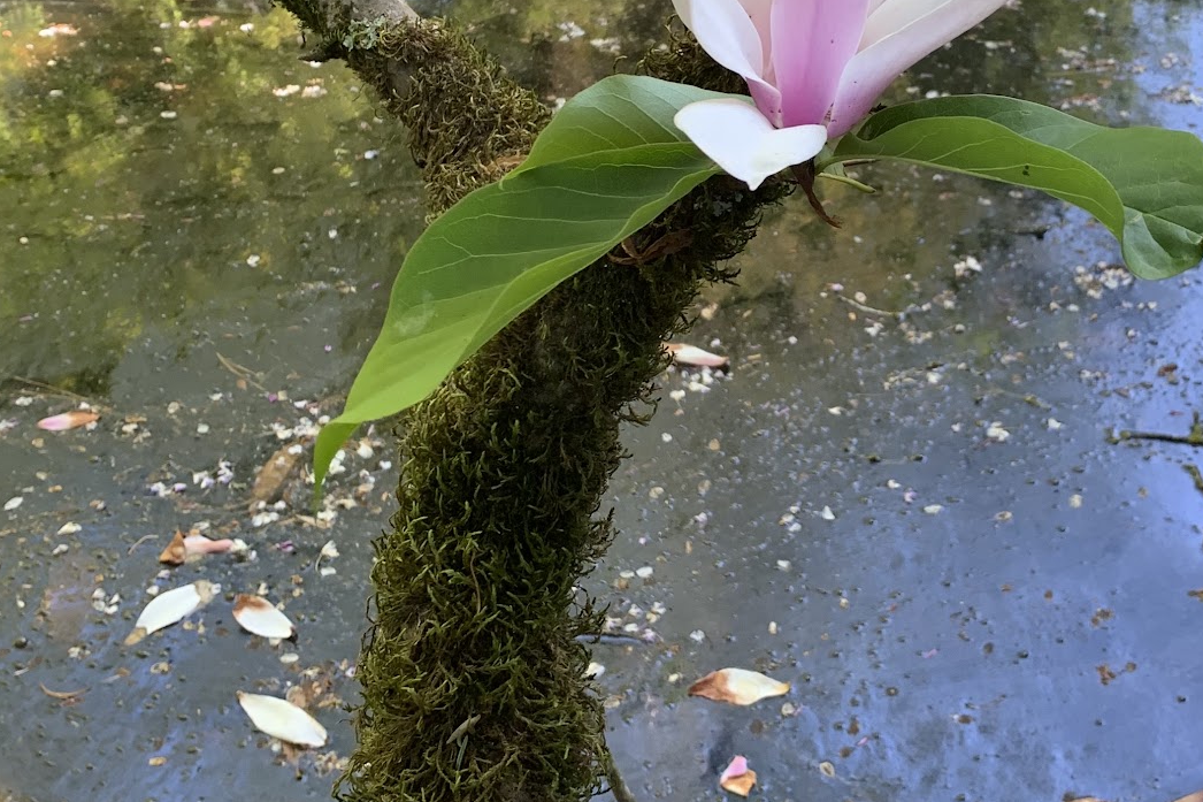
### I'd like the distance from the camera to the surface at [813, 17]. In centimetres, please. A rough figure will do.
I'd say 51 centimetres.

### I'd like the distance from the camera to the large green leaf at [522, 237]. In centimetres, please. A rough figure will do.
I'd say 51 centimetres.

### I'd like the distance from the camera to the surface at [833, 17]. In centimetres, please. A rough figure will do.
I'd say 51 centimetres.

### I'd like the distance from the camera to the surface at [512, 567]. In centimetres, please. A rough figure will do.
I'd say 65 centimetres.

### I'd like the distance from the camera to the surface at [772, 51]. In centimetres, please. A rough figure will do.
I'd say 53 centimetres.

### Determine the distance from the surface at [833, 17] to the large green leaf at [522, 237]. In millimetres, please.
It's about 117 millimetres.

